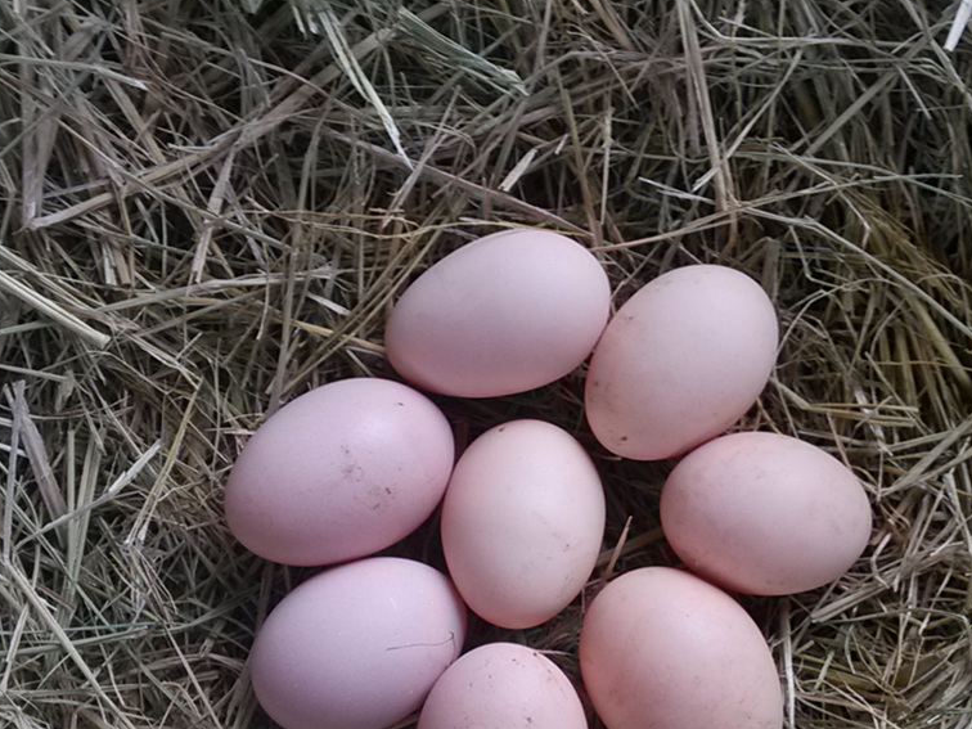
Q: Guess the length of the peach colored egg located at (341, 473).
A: 6 cm.
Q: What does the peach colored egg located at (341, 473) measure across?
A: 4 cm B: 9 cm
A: A
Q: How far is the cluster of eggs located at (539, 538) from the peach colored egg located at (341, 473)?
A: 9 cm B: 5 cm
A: B
